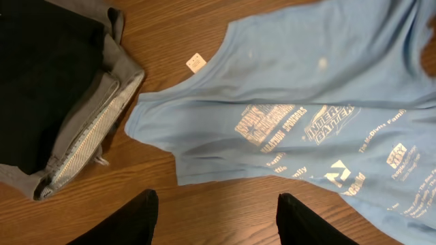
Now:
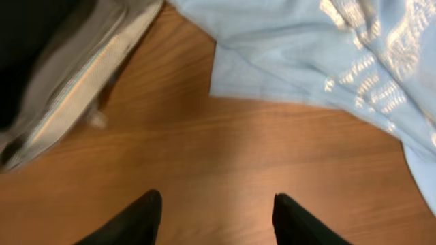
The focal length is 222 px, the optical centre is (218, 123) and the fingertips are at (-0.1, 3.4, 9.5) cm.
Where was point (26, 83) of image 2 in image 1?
[56, 135]
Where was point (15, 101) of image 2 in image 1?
[49, 148]
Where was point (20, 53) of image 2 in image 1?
[56, 116]
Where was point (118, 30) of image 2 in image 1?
[115, 95]
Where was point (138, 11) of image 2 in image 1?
[128, 81]
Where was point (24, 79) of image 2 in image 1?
[55, 133]
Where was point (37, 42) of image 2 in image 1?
[65, 109]
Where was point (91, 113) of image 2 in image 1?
[99, 154]
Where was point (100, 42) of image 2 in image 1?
[104, 104]
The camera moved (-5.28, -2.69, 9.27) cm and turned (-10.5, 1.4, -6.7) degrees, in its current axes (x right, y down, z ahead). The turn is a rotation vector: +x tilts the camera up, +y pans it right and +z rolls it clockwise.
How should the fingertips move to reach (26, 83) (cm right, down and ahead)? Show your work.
Same point in image 1: (56, 135)
Lens distortion: small
Without the rotation = (56, 135) rotated by (10.5, -1.4, 6.7) degrees = (47, 74)
Disparity in x = 47 − 26 = 21 px
Pixels from centre = 47 − 218 = -171 px
Depth = (focal length × move right − pixels from centre × move ahead) ÷ disparity = (222 × (-5.28) − (-171) × 9.27) ÷ 21 = (-1172.16 − (-1585.17)) ÷ 21 = 413.01 ÷ 21 = 19.7 cm
Right of the camera ≈ -17.3 cm
Down from the camera ≈ -3.5 cm
Offset = (right, down, depth) − fingertips = (-17.3, -3.5, 19.7) − (-0.1, 3.4, 9.5) = (-17.2, -6.9, 10.2) cm
Would the fingertips close on that exact spot? no
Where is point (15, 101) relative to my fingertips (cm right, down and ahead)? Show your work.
Same point in image 1: (49, 148)
Lens distortion: small
Without the rotation = (49, 148) rotated by (10.5, -1.4, 6.7) degrees = (40, 87)
Disparity in x = 40 − 15 = 25 px
Pixels from centre = 40 − 218 = -178 px
Depth = (focal length × move right − pixels from centre × move ahead) ÷ disparity = (222 × (-5.28) − (-178) × 9.27) ÷ 25 = (-1172.16 − (-1650.06)) ÷ 25 = 477.9 ÷ 25 = 19.1 cm
Right of the camera ≈ -17.7 cm
Down from the camera ≈ -1.9 cm
Offset = (right, down, depth) − fingertips = (-17.7, -1.9, 19.1) − (-0.1, 3.4, 9.5) = (-17.6, -5.3, 9.6) cm
Would the fingertips close on that exact spot? no
